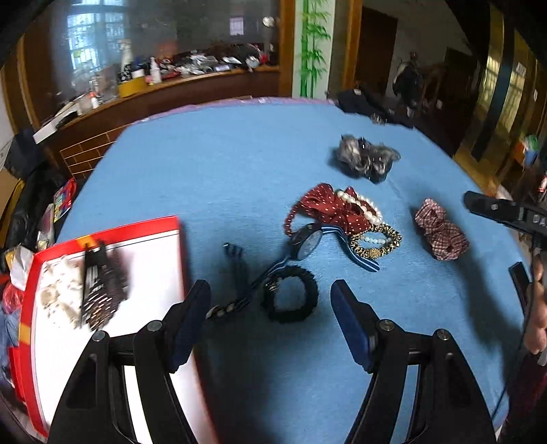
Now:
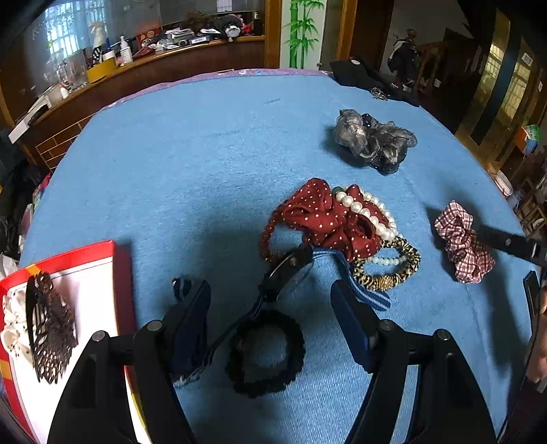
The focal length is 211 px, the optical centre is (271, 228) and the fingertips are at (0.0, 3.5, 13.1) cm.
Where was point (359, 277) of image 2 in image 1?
[354, 247]
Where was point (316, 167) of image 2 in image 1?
[323, 176]
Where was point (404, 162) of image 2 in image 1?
[391, 173]
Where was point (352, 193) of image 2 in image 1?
[348, 192]
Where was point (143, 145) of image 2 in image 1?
[183, 155]
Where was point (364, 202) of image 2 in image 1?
[357, 198]
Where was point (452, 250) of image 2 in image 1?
[428, 233]
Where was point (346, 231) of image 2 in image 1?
[344, 213]
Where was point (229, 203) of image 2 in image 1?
[259, 198]
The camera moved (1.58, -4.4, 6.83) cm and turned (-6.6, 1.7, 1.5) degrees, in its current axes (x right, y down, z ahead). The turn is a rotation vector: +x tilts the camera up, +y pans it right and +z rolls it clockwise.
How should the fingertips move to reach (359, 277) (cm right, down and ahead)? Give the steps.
In image 1: (354, 247)
Lens distortion: small
With the camera's turn undone = (354, 247) rotated by (6.6, -1.7, -1.5) degrees = (347, 221)
Disparity in y = 221 - 277 = -56 px
Pixels from centre = 221 - 228 = -7 px
Depth = (focal length · move down - pixels from centre · move ahead) / disparity = (211 · (-4.4) - (-7) · 6.83) / (-56) = (-928.4 - (-47.81)) / (-56) = -880.59 / (-56) = 15.7 cm
Right of the camera ≈ 7.1 cm
Down from the camera ≈ 4.0 cm
From the fingertips = (right, down, depth) - fingertips = (7.1, 4.0, 15.7) - (0.0, 3.5, 13.1) = (7.1, 0.5, 2.6) cm
Between the fingers? no
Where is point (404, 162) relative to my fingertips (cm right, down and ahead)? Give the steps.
In image 1: (391, 173)
Lens distortion: too large to triangulate
Depth ≈ 24.3 cm
Right of the camera ≈ 18.9 cm
Down from the camera ≈ -9.4 cm
From the fingertips = (right, down, depth) - fingertips = (18.9, -9.4, 24.3) - (0.0, 3.5, 13.1) = (18.9, -12.9, 11.2) cm
Between the fingers? no
